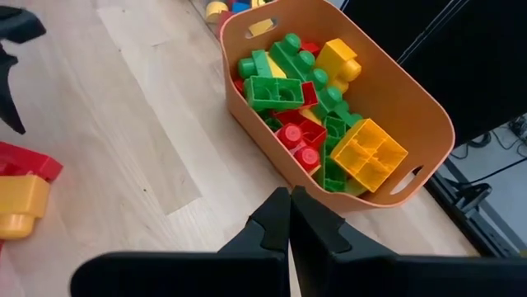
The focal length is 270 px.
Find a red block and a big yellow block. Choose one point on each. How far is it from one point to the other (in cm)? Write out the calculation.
Red block: pixel (308, 86), depth ≈ 34.8 cm
Big yellow block: pixel (368, 153), depth ≈ 32.0 cm
Offset across the image ≈ 11.1 cm
Depth offset = 34.8 − 32.0 = 2.8 cm
Distance = √(offset across the image² + depth offset²) = √(11.1² + 2.8²) = 11.4 cm
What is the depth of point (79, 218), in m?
0.29
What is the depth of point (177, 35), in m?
0.43
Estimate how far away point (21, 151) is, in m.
0.28
